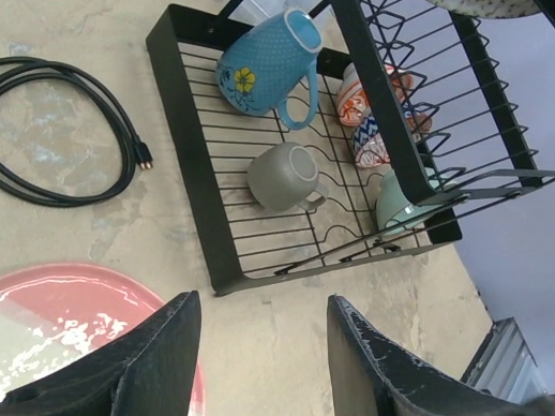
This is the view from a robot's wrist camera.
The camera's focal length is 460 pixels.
For the cream-and-pink plate at pixel (57, 309), what's the left/right correction for the gripper?

0.163 meters to the left

Moving forward 0.5 meters along where it's aimed, does the hand stay short of the blue cup at pixel (268, 60)?

no

Find the left/right offset of the small grey mug at pixel (284, 171) relative to the tips of the gripper.

0.006 meters to the right

